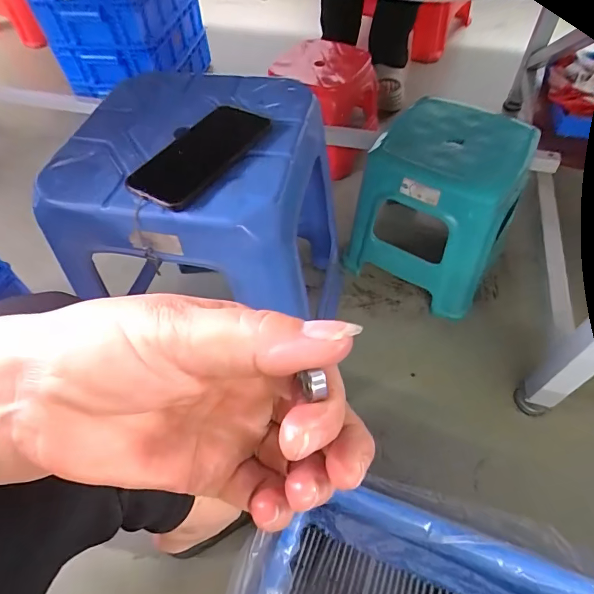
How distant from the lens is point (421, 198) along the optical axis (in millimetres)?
647

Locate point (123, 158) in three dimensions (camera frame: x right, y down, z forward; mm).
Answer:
(-193, -154, 455)

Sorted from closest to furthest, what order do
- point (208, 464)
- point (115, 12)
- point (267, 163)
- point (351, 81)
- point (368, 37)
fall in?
point (208, 464)
point (267, 163)
point (351, 81)
point (115, 12)
point (368, 37)

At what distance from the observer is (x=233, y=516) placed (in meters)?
0.543

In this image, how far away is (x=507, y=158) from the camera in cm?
64.6

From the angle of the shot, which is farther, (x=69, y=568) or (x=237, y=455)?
(x=69, y=568)

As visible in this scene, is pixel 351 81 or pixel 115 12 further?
pixel 115 12

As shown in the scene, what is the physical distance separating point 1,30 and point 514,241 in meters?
2.394

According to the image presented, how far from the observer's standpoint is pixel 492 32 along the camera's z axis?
1.285 meters

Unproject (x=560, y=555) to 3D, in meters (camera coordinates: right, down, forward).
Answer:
(0.339, 0.333, 0.525)

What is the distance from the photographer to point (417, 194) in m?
0.648

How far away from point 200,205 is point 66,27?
1.013 metres

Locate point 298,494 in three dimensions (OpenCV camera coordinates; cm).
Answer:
(0.1, 6.8, 14.1)

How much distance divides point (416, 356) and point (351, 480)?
0.650 meters

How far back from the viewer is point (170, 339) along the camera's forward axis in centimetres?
13.2

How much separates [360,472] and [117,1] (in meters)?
1.319

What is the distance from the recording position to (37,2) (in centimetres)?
107.2

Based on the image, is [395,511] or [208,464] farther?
[395,511]

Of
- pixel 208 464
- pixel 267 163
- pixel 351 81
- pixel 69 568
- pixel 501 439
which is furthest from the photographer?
pixel 351 81

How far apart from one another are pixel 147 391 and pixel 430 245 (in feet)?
2.813

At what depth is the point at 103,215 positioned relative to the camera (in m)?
0.412

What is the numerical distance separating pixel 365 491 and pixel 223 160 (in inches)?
17.45

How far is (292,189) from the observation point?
43.0cm
